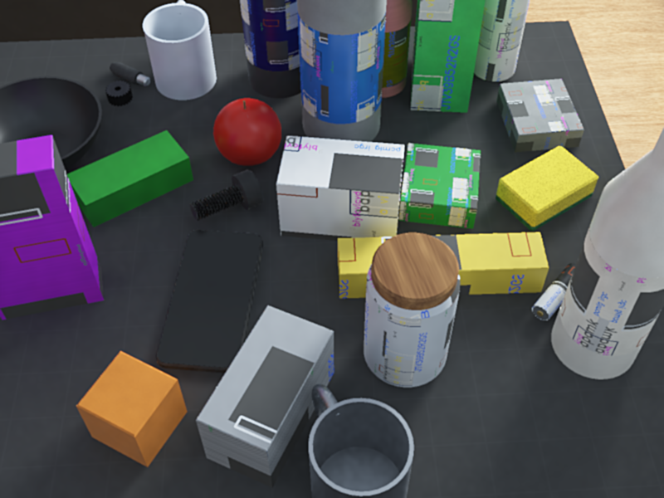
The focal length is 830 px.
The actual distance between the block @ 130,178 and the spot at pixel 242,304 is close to nineteen centimetres.
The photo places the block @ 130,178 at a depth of eighty-five centimetres.
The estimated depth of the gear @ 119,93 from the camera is ninety-six centimetres.
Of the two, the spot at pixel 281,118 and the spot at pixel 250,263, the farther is the spot at pixel 281,118.
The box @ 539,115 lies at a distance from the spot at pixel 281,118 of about twenty-nine centimetres.
